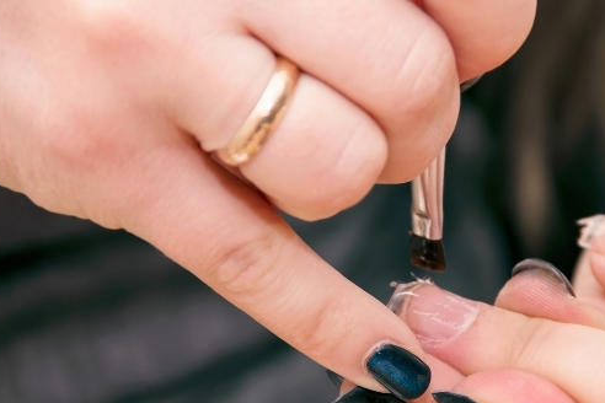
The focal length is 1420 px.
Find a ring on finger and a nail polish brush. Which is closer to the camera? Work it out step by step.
Ring on finger: pixel (262, 116), depth: about 22.3 cm
Nail polish brush: pixel (431, 211), depth: about 26.2 cm
Compare the depths: 22.3 < 26.2
Closer: ring on finger
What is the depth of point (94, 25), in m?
0.217
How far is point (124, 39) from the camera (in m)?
0.217
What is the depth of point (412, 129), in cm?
23.4
